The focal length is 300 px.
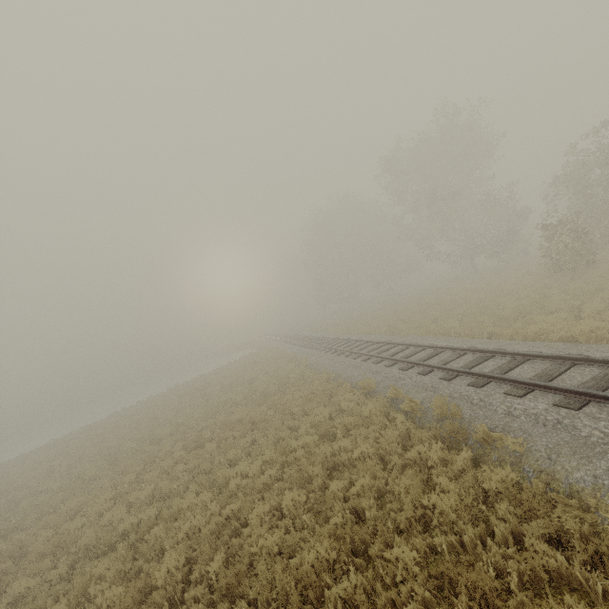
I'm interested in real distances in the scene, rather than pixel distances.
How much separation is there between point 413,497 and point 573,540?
2349mm

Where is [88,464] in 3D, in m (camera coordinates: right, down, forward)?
(-11.92, 8.87, 16.84)

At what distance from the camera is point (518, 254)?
28484mm

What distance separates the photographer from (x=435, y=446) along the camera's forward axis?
6859mm

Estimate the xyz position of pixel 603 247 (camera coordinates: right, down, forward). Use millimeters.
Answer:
(20117, -3806, 20469)

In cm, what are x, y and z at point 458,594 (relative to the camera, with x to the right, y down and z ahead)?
(218, 411, 432)

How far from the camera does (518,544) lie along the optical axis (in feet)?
15.7

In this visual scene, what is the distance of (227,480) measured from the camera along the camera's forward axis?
997 cm

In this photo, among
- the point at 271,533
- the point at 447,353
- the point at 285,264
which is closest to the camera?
the point at 271,533

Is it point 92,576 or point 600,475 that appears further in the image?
point 92,576

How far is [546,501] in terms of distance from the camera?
16.7 ft

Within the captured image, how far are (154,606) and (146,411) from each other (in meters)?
25.8

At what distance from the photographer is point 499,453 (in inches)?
246

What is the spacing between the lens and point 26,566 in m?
9.55

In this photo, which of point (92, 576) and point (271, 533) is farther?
point (92, 576)

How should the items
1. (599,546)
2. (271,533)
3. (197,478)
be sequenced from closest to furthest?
(599,546) < (271,533) < (197,478)

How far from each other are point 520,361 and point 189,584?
33.6 ft

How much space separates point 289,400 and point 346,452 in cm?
651

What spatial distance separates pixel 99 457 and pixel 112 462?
255 centimetres

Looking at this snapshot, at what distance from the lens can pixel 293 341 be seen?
33469 millimetres

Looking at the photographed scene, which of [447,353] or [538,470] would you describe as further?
[447,353]

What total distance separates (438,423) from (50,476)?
2328cm
